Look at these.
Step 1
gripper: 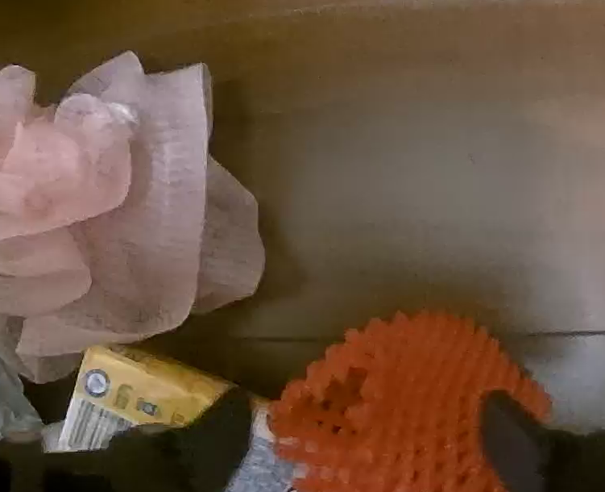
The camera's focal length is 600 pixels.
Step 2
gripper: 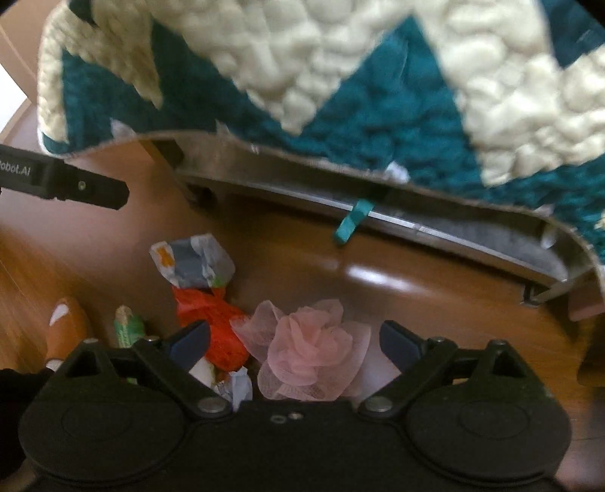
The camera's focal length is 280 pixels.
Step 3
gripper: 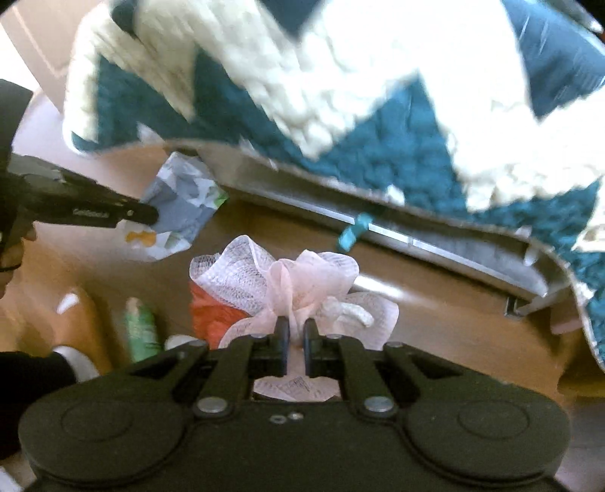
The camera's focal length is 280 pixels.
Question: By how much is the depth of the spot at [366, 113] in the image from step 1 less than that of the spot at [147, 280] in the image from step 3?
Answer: 20.6 cm

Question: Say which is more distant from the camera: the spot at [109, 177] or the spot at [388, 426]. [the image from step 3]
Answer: the spot at [109, 177]

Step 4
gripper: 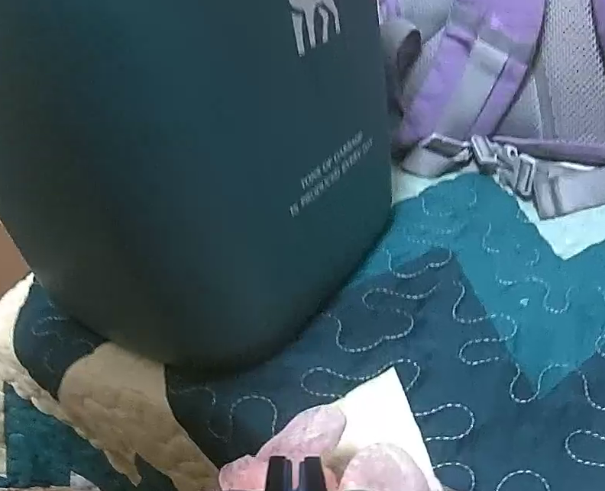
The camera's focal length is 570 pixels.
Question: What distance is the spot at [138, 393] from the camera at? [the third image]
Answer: 5.4 cm

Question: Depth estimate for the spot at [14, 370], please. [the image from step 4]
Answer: 35.2 cm

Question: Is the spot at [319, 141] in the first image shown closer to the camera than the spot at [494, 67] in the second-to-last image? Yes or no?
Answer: no

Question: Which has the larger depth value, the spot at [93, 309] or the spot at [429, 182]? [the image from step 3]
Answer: the spot at [93, 309]

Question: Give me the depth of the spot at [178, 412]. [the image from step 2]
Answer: 5.1 cm

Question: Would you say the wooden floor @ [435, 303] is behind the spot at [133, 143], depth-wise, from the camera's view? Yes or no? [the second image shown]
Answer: no

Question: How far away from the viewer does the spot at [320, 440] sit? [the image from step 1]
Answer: 15.5 cm

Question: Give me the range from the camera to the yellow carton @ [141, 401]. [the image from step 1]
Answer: 19.0 cm

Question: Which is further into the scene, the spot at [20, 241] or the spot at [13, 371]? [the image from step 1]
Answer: the spot at [13, 371]

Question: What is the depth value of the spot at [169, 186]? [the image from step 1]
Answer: 19.6 cm

